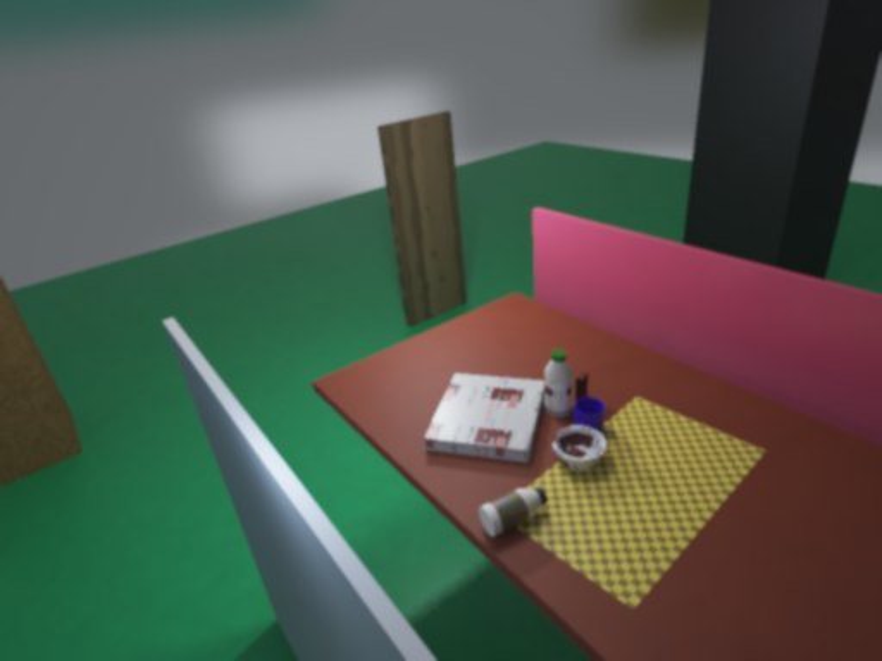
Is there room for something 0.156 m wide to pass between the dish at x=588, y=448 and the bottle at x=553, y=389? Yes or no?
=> no
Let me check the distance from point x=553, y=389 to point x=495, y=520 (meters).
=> 0.341 m
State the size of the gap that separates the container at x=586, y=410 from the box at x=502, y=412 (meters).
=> 0.074 m
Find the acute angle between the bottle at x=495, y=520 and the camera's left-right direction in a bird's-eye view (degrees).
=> 27 deg
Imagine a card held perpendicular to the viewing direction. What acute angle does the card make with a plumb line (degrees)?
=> 29 deg
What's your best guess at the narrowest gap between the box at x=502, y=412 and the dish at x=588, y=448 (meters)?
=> 0.043 m
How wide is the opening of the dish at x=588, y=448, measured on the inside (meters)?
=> 0.087 m
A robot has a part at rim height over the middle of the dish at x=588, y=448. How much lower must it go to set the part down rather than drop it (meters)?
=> 0.035 m
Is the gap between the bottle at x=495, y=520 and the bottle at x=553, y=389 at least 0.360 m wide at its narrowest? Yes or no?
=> no
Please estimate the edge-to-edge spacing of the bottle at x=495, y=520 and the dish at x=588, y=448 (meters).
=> 0.085 m
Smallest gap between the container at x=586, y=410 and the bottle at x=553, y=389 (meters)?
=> 0.028 m
